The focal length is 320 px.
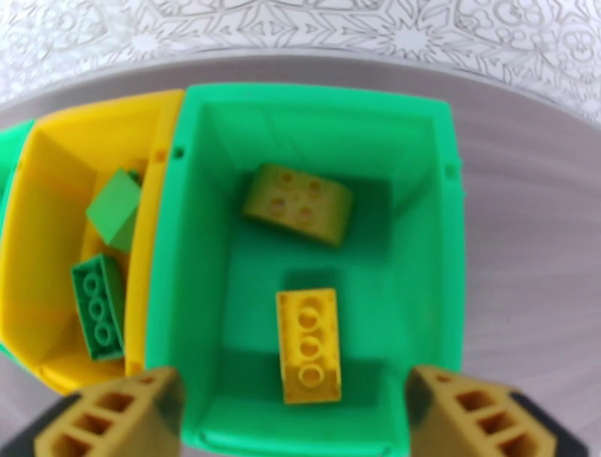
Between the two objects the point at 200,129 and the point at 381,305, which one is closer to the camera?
the point at 200,129

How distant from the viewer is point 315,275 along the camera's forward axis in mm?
183

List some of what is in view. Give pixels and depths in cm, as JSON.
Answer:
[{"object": "yellow bin", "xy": [75, 128], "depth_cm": 13.9}]

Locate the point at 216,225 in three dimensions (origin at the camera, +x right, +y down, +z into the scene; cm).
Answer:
(-4.2, -0.3, 15.9)

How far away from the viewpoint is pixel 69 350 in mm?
166

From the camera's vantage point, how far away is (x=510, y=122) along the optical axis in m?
0.20

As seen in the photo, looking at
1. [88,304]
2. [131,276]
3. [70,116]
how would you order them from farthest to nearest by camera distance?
[88,304] > [70,116] > [131,276]

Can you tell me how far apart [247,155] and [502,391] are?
0.16 meters

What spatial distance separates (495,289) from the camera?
0.579ft

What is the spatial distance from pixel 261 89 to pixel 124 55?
0.768 feet

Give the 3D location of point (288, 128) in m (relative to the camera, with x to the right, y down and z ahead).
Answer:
(-0.004, -0.047, 0.142)

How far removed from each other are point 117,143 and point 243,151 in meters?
0.08

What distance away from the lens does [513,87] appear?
0.717ft

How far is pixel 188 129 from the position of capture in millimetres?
121

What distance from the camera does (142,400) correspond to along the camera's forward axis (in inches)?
2.57

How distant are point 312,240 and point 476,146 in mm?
141

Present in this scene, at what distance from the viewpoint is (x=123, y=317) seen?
16.5 cm

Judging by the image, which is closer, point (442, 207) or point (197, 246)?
point (442, 207)
